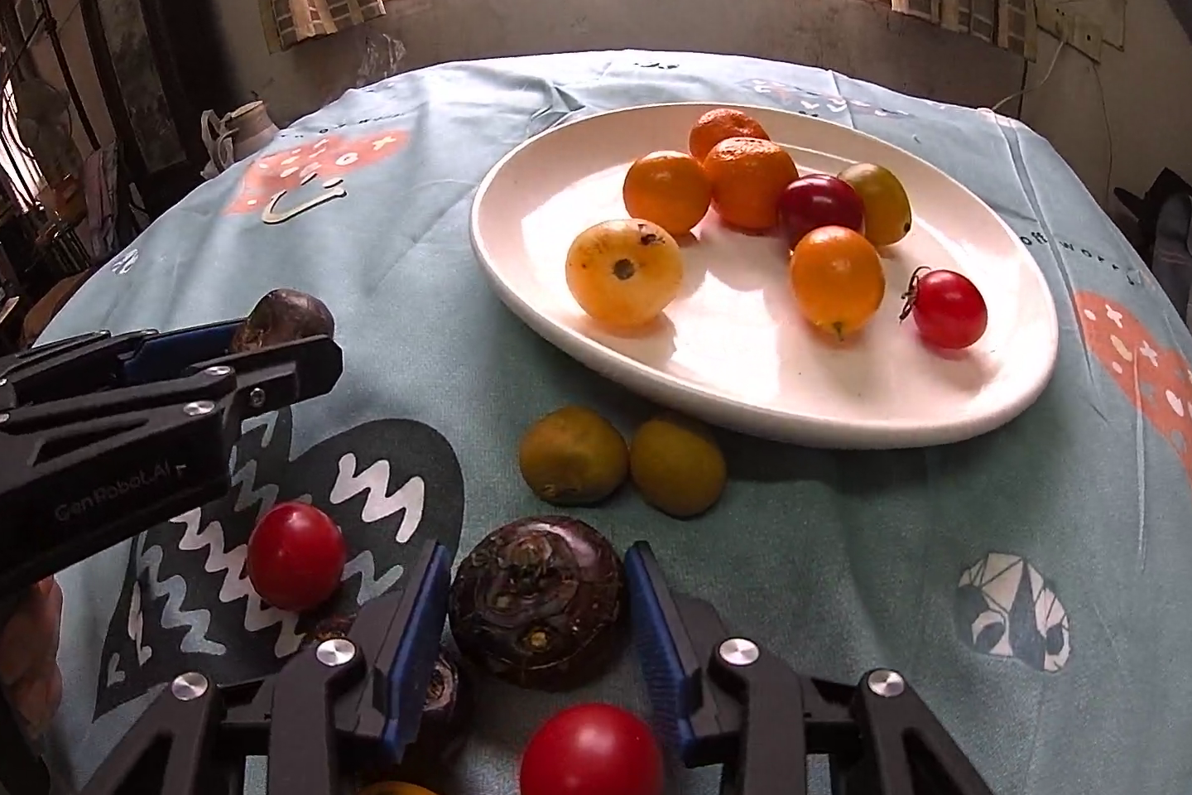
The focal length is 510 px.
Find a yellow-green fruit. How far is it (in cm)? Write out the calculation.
Position in the image: (570, 457)
Edges: (532, 489), (613, 426)
Apparent span = √((613 - 532)² + (489 - 426)²) = 103 px
Real span ≈ 2.7 cm
Distance from the camera = focal length · real span / apparent span = 510 · 2.7 / 103 = 13.4 cm
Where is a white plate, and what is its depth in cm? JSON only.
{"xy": [732, 356], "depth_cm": 16.0}
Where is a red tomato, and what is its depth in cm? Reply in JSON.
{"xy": [593, 771], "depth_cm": 7.7}
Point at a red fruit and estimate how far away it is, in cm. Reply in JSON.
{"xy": [814, 203], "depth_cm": 16.3}
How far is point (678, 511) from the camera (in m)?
0.13
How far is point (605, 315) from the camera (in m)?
0.16
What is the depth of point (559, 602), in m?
0.10
